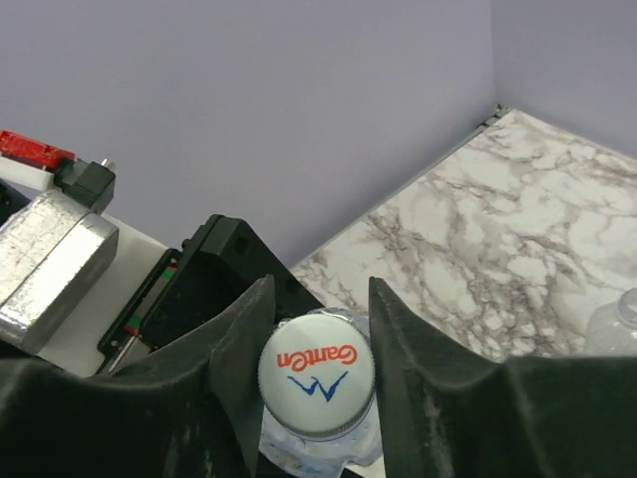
<question>how far is the white bottle cap away from the gripper tips
I need it in centimeters. Roughly is fine.</question>
<answer>About 4 centimetres</answer>
<question>I need the distance between the fingertips and the blue-labelled bottle. I need it in centimeters. Roughly is fine.</question>
<answer>About 5 centimetres</answer>
<question>Euclidean distance, fingertips → the blue label (centimeters)? Roughly is fine.</question>
<answer>About 5 centimetres</answer>
